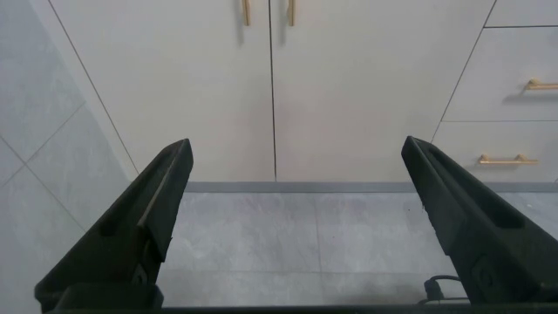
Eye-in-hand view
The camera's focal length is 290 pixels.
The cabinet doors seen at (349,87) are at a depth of 0.65 meters.
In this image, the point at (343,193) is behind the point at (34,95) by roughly 0.48 meters.
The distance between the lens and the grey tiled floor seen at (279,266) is 0.82 meters.
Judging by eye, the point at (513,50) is 0.60 meters from the camera.
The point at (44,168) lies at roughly 0.54 meters from the camera.
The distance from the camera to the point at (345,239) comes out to 0.88 meters.
